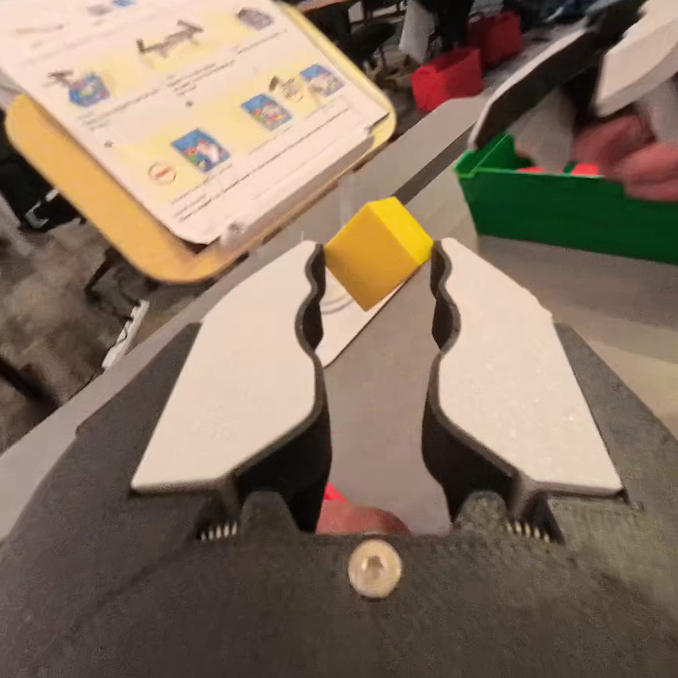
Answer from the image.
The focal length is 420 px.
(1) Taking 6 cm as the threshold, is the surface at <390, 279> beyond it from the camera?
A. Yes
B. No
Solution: A
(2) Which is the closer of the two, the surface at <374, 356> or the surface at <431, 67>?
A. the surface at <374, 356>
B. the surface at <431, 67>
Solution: A
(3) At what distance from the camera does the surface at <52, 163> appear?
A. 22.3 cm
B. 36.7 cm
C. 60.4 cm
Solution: B
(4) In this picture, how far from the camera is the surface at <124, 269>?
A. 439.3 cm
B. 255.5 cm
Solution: B
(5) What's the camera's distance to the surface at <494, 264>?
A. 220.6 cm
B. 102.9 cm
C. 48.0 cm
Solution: C
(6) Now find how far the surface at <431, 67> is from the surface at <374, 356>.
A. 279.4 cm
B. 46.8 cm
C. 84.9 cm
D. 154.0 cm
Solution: A
